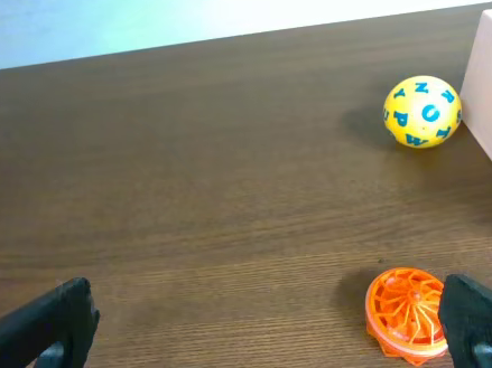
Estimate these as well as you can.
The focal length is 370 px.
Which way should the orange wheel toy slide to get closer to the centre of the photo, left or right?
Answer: left
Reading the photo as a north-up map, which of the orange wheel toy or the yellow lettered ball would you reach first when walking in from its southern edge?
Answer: the orange wheel toy
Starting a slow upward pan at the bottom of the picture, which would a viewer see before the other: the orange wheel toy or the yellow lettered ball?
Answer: the orange wheel toy
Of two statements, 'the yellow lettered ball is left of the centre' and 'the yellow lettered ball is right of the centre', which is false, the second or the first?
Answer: the first
